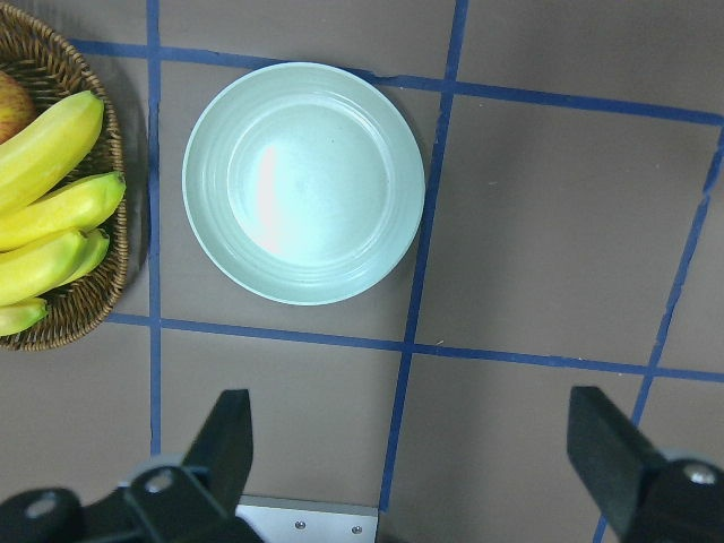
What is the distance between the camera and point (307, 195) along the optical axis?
45.0cm

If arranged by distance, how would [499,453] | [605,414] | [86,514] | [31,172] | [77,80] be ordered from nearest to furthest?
[86,514] < [605,414] < [31,172] < [77,80] < [499,453]

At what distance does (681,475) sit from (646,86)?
41.4 centimetres

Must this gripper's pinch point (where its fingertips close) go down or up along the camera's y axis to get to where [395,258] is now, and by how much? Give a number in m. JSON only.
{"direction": "up", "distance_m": 0.049}

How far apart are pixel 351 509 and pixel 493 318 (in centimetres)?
25.7

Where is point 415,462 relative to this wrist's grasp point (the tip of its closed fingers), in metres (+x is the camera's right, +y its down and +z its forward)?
(0.035, 0.159, 0.386)

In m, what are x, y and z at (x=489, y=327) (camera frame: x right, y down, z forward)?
(0.111, 0.054, 0.497)

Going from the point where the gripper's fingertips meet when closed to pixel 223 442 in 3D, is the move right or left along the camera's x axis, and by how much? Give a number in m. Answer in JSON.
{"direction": "left", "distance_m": 0.044}

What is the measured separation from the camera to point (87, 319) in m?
0.46

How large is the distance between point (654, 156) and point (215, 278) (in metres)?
0.40

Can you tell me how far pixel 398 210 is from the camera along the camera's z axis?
0.45 metres

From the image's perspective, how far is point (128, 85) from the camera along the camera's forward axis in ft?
1.40

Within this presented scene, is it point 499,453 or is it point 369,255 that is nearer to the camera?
point 369,255

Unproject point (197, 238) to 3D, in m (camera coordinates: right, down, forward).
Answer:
(-0.143, -0.027, 0.437)

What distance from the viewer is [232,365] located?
50.8 centimetres

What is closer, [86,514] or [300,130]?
[86,514]

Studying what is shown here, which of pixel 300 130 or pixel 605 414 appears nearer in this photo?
pixel 605 414

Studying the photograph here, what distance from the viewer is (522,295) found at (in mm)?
487

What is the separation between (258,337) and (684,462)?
1.415ft

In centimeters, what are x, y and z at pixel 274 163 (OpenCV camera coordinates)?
(-8.0, -8.9, 44.1)

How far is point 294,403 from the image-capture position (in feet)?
1.71

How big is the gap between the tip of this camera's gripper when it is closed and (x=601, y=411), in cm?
5.5

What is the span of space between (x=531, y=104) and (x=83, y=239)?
1.200 ft

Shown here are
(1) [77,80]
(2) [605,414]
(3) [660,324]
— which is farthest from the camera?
(3) [660,324]

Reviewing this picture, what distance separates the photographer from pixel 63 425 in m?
0.53

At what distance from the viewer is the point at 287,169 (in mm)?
443

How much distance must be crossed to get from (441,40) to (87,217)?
0.30 m
